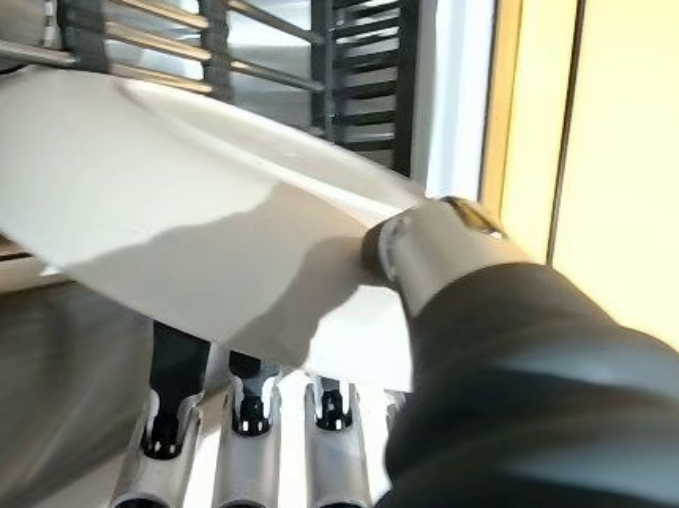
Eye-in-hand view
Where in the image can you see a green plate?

I don't see any green plate in this image.

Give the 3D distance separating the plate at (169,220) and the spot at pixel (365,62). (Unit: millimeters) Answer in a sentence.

Taking depth into account, the plate at (169,220) and the spot at pixel (365,62) are 260 millimetres apart.

